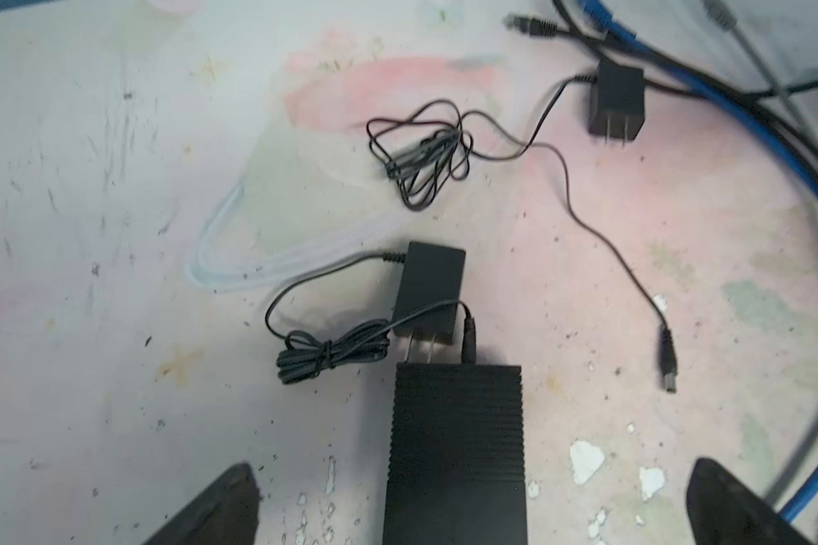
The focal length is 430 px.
How far are the gripper fingertips from the plug seen at (617, 92), in cm? Round it.
Answer: 29
